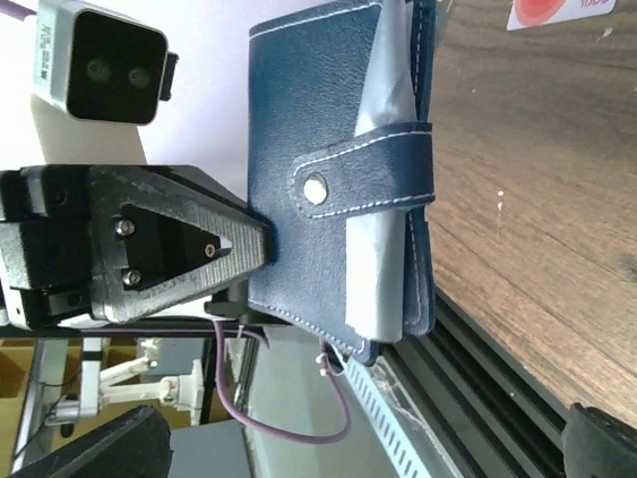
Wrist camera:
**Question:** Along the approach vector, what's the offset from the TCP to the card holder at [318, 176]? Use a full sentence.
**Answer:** Along the gripper's pointing direction, the card holder at [318, 176] lies ahead of the fingertips by 0.062 metres.

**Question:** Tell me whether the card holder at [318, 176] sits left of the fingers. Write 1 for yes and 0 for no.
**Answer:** 1

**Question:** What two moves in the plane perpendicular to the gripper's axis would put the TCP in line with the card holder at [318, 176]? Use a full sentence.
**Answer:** Aligning the claw with the card holder at [318, 176] in the end effector's frame takes 0.015 metres to the left and 0.041 metres up.

